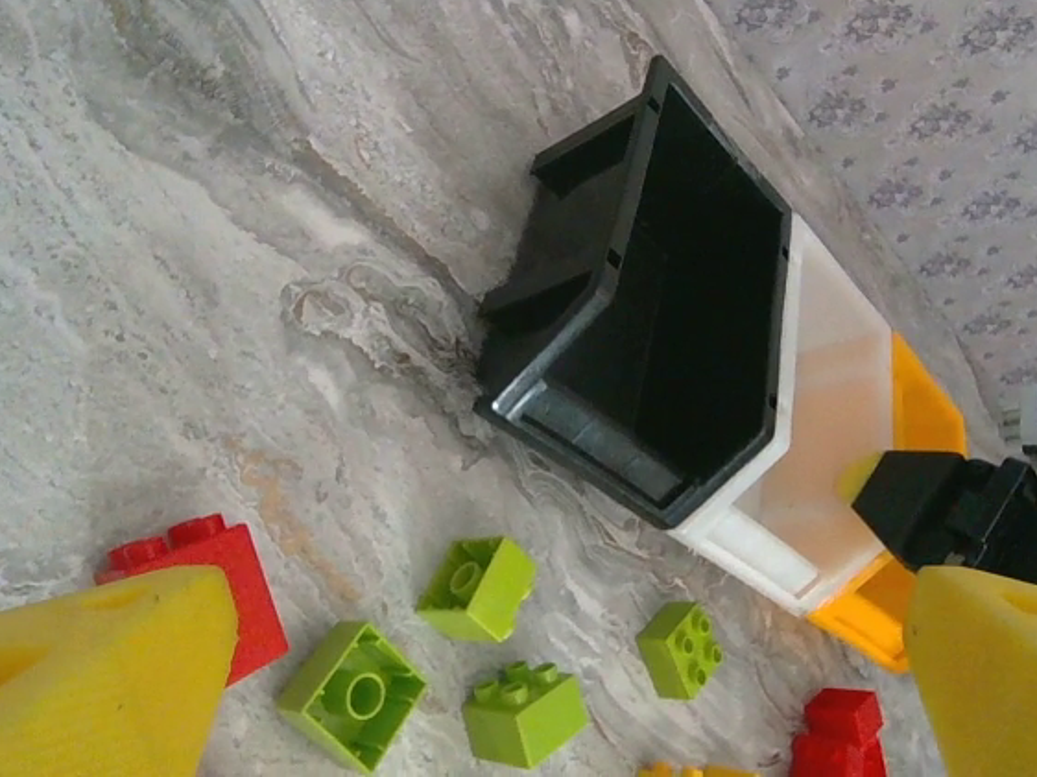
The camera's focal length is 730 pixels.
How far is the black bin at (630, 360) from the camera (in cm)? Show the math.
True size ≈ 16.2 cm
Edge pixels: (538, 197), (762, 445)
Apparent size = √((762 - 538)² + (445 - 197)²) = 334 px
Distance = focal length · true size / apparent size = 730 · 16.2 / 334 = 35.4 cm
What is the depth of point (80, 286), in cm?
21.4
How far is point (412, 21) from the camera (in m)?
0.34
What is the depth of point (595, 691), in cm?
31.5
